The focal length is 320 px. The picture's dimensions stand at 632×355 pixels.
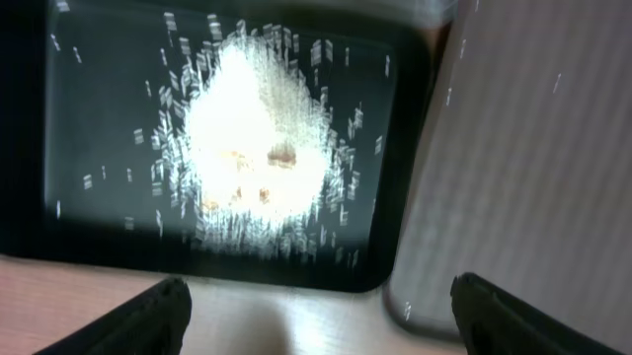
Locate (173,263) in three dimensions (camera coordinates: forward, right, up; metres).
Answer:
(0.246, -0.112, -0.066)

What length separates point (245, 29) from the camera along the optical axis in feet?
0.745

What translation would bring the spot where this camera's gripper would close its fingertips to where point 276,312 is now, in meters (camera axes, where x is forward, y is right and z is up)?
(0.168, -0.033, -0.077)

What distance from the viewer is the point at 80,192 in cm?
23.8

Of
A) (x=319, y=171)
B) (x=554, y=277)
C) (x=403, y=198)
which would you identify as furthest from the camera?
(x=554, y=277)

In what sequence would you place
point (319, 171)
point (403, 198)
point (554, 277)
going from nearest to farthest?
point (403, 198)
point (319, 171)
point (554, 277)

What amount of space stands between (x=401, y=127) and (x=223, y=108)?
0.130 meters

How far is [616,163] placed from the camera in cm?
26.0

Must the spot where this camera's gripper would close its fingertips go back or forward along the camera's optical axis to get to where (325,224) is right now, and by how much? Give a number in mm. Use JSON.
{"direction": "forward", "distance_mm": 158}

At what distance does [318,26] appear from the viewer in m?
0.228

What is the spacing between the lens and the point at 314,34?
9.07 inches

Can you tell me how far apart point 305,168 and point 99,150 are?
0.153 meters

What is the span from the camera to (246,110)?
232mm

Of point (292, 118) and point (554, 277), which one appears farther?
point (554, 277)

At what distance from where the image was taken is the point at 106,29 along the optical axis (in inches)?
8.74

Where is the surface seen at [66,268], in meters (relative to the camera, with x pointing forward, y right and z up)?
(0.250, -0.198, -0.071)

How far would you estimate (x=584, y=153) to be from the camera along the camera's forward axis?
0.843 ft

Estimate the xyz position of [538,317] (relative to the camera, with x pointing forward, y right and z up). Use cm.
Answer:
(6.6, 4.6, -2.9)

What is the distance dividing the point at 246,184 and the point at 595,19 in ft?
0.961

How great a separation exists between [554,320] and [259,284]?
0.226m

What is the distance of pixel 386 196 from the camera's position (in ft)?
0.803

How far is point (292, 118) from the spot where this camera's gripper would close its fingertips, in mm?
158

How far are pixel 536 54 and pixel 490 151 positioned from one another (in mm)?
80

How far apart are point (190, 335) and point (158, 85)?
0.656 feet

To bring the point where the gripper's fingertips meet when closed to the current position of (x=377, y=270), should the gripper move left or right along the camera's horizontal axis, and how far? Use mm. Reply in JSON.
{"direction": "right", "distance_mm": 44}

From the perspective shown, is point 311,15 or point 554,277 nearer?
point 311,15
